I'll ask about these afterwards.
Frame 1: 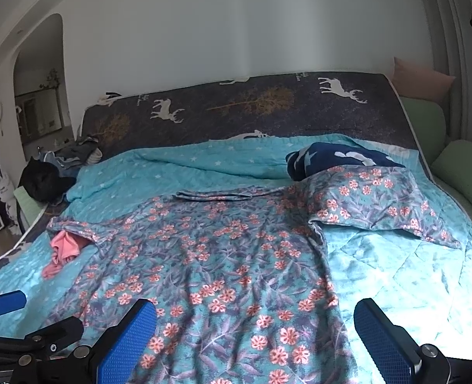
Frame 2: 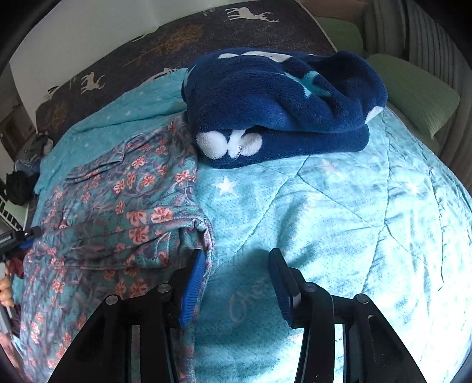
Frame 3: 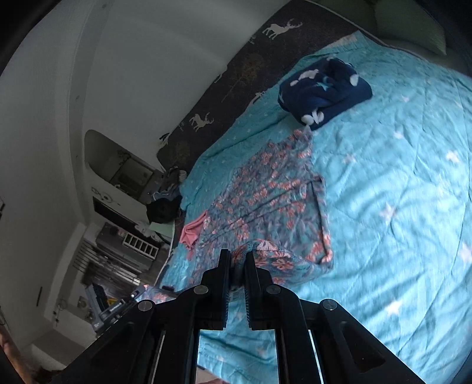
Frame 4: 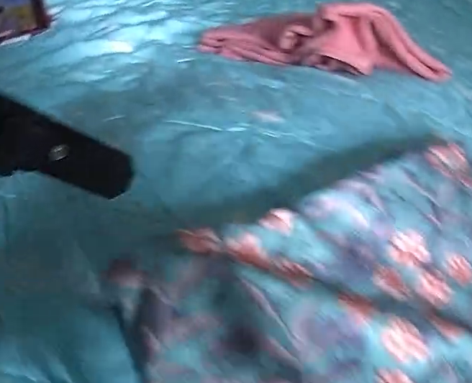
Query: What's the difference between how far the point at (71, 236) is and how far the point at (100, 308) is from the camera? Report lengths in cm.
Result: 3.3
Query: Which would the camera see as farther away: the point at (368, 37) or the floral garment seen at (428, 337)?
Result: point at (368, 37)
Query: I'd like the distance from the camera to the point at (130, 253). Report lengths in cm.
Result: 18.1
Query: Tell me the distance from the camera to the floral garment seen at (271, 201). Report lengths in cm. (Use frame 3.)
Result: 35.9
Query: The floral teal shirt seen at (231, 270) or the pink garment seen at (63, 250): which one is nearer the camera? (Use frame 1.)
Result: floral teal shirt
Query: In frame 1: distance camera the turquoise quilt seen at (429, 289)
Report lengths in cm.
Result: 21.7
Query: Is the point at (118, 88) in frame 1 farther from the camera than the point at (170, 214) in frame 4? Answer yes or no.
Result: Yes
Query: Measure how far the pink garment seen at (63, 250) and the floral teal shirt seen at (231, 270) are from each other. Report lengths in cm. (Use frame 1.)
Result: 39.8
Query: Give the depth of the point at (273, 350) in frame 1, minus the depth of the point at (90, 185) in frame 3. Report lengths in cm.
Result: -248.1
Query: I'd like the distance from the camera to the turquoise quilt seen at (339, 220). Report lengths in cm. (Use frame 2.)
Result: 12.9
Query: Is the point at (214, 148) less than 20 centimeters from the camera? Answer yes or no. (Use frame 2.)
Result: Yes
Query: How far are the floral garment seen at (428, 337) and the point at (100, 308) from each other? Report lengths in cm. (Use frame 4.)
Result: 12.7
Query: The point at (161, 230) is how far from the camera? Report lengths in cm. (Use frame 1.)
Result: 43.8
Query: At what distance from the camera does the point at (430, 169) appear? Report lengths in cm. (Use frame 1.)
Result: 89.6
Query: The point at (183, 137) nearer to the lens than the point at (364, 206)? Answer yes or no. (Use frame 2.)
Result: No
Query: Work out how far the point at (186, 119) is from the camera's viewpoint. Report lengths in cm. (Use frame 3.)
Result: 139.9
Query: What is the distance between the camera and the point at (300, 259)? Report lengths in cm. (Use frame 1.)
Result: 30.1
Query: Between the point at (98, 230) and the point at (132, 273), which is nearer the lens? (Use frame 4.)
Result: point at (132, 273)
